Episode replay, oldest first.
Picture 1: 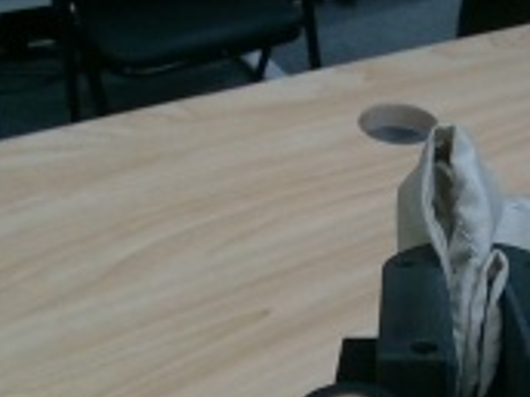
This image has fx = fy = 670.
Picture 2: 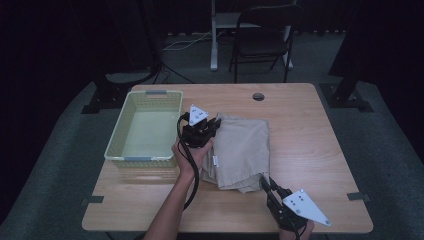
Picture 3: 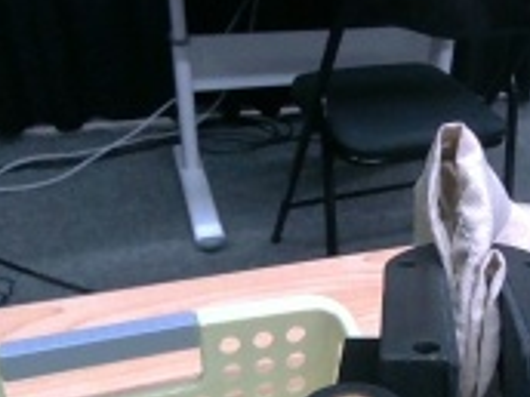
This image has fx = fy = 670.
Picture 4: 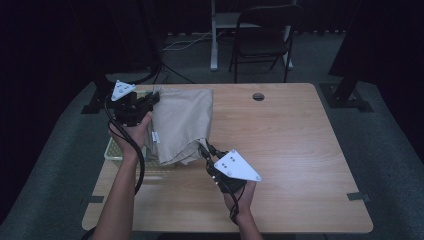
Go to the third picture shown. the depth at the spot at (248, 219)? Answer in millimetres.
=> 1777
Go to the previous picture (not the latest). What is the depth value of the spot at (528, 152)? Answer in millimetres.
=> 2086
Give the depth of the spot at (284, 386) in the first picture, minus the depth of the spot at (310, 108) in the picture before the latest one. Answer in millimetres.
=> -1031
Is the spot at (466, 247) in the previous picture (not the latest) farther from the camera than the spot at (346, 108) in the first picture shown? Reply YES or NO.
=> NO
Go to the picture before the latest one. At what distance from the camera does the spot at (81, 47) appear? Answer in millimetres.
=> 2053
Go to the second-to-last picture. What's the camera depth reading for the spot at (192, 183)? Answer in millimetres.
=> 1847
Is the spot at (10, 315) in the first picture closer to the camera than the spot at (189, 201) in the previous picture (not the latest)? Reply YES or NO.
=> YES
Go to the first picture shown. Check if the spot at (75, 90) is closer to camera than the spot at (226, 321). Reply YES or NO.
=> NO
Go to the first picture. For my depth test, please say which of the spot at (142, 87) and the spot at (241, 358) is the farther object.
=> spot at (142, 87)
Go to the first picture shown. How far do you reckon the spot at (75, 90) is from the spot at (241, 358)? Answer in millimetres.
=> 1127
